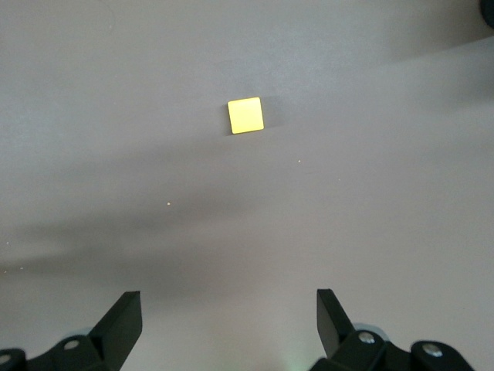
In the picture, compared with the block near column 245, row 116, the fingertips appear lower.
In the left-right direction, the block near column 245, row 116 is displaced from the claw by 0.9 centimetres right.
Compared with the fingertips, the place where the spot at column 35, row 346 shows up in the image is lower.
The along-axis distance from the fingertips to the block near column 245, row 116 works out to 31.5 centimetres.
